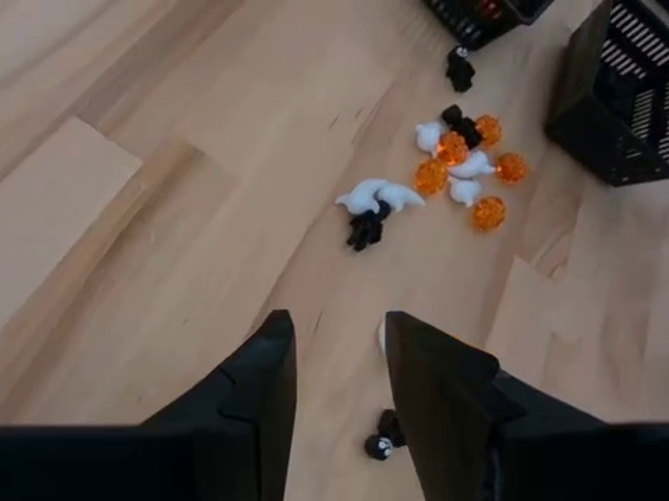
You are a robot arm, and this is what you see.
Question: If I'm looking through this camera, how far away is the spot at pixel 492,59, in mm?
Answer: The camera is 382 millimetres from the spot at pixel 492,59.

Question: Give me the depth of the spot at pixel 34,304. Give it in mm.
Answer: The depth is 191 millimetres.

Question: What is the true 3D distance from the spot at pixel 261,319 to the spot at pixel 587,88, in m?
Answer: I get 0.292 metres.

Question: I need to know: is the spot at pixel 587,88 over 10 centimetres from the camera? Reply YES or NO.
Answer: YES

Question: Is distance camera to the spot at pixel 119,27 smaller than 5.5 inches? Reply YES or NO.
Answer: NO

